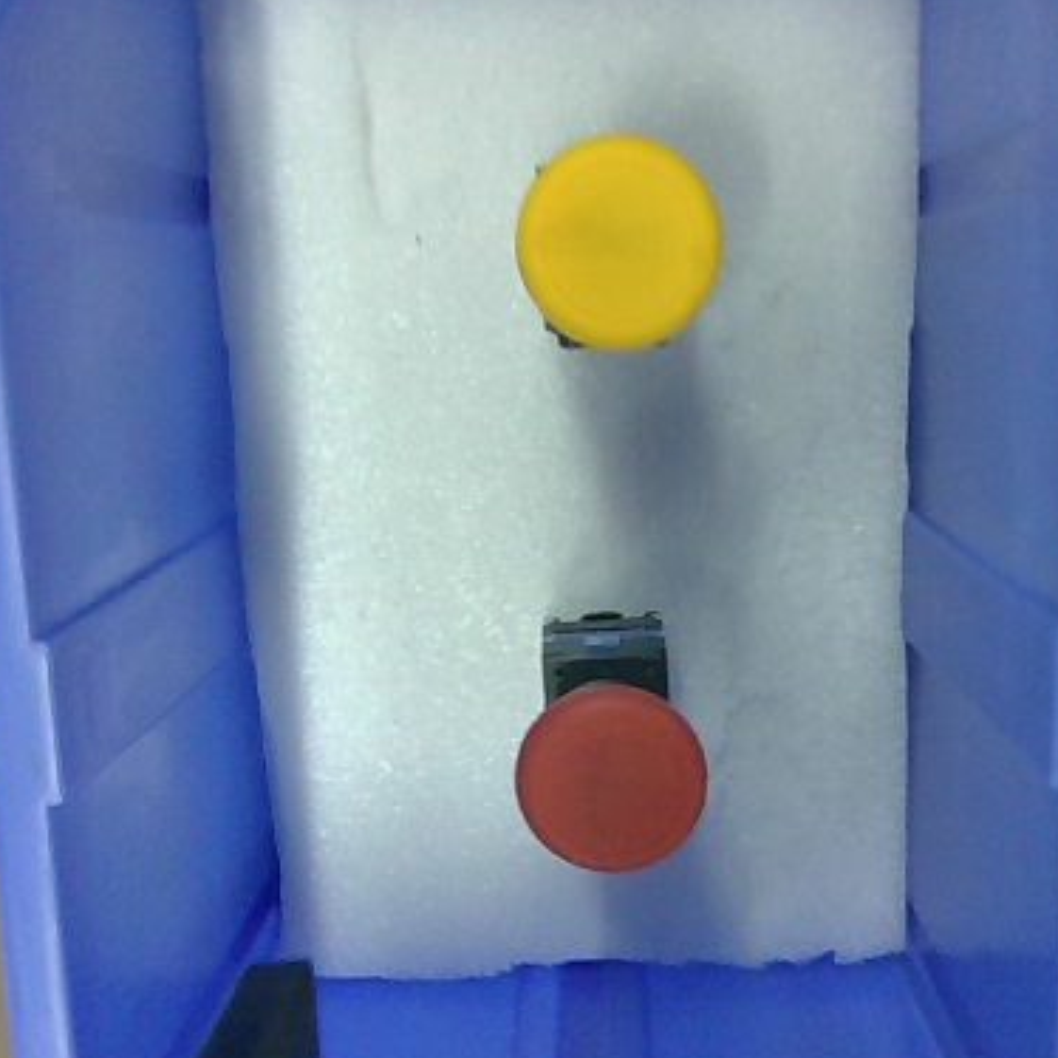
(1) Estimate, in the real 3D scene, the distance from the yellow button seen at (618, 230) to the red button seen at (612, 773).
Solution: 4.1 inches
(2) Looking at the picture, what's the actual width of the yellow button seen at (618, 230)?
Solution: 1.5 inches
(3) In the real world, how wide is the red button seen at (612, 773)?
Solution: 1.5 inches
